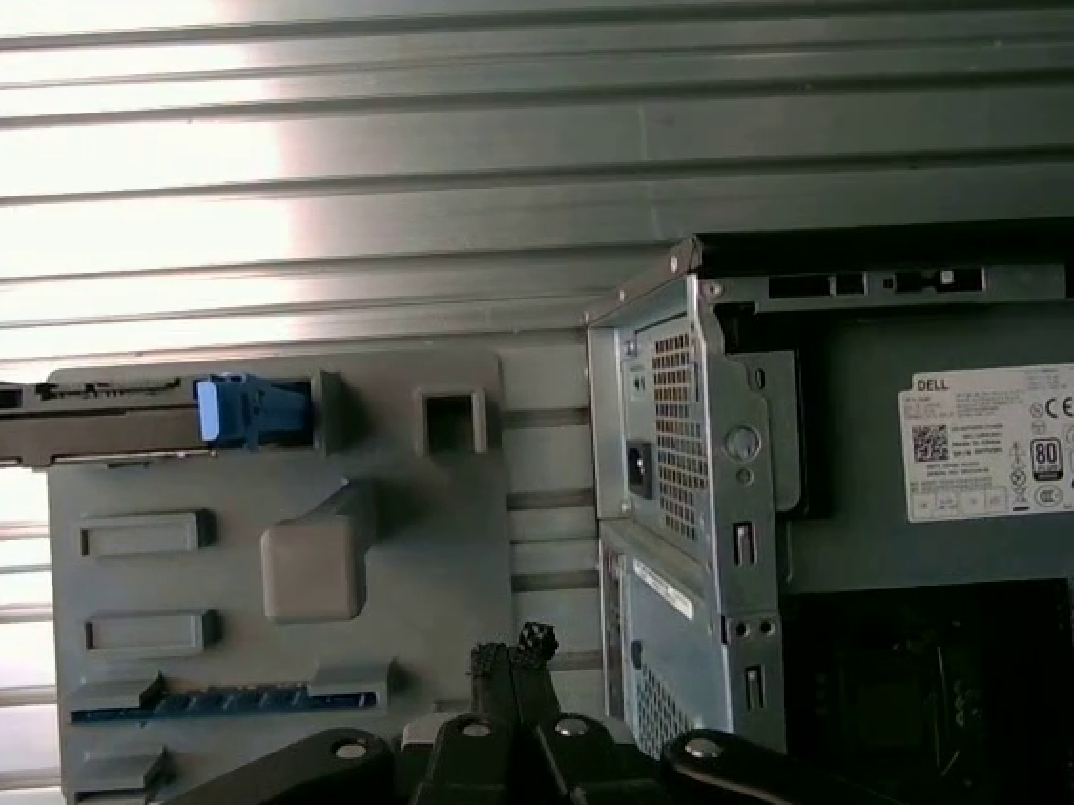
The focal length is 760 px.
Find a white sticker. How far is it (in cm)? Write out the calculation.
Location: (987, 433)
Edge pixels: (985, 371), (994, 515)
Apparent size = sqrt((994 - 985)^2 + (515 - 371)^2) = 144 px
True size ≈ 4.2 cm
Distance = focal length * true size / apparent size = 760 * 4.2 / 144 = 22.2 cm
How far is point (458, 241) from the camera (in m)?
0.370
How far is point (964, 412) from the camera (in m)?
0.214
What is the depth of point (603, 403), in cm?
35.8
